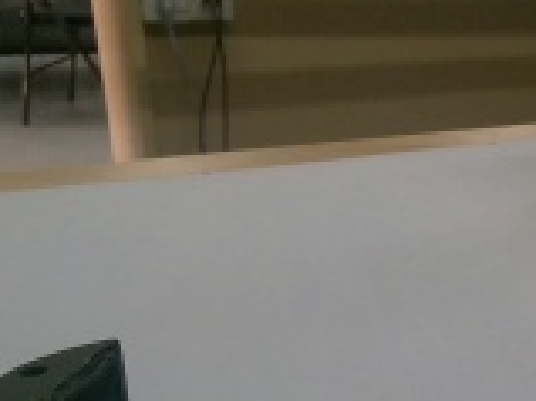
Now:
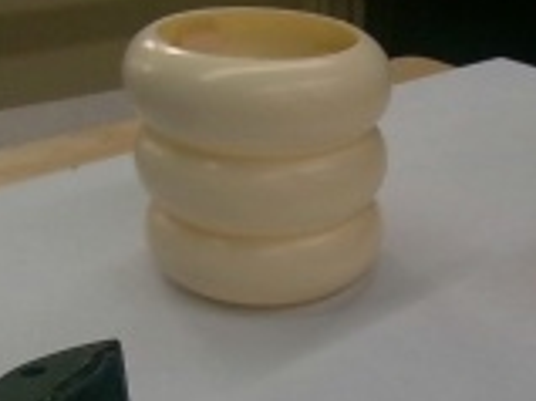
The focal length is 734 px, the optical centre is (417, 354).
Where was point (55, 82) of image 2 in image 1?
[370, 127]
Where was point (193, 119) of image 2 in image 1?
out of view
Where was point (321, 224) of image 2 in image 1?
out of view
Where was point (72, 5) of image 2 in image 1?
[397, 64]
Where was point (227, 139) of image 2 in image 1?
out of view
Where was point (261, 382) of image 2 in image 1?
out of view
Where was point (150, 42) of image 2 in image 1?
out of view
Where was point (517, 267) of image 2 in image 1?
out of view
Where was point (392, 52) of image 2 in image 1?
out of view
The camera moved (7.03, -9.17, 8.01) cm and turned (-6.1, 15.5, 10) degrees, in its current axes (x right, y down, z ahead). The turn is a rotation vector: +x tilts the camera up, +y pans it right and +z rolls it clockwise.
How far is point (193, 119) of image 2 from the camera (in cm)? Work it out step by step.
Same point in image 1: out of view, so can't triangulate
Depth by eye ≈ 25.6 cm
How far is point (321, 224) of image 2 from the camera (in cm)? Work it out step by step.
Same point in image 1: out of view, so can't triangulate
Depth by eye ≈ 29.2 cm
